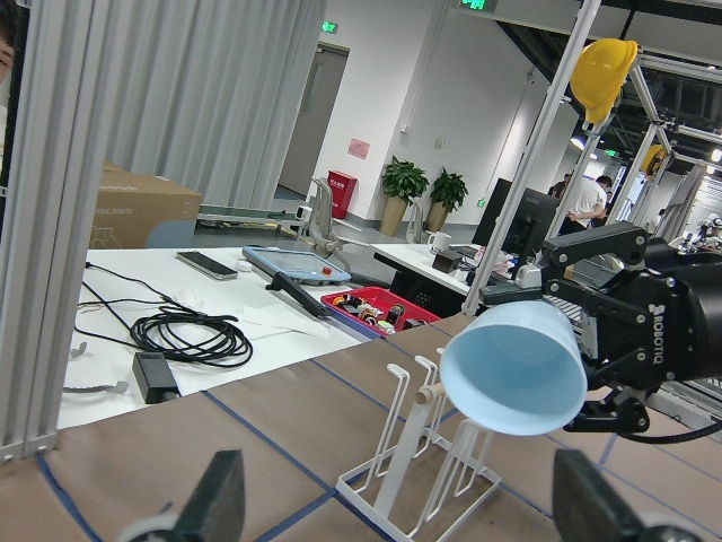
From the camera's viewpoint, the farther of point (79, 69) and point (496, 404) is point (79, 69).
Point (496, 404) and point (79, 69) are 39.4 cm apart.
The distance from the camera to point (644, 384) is 35.5 cm.
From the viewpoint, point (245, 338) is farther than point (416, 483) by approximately 38.5 cm.
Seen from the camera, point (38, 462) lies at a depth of 51.1 cm.
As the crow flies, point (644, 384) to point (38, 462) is 54.4 cm.
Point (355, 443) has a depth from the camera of 72.6 cm.
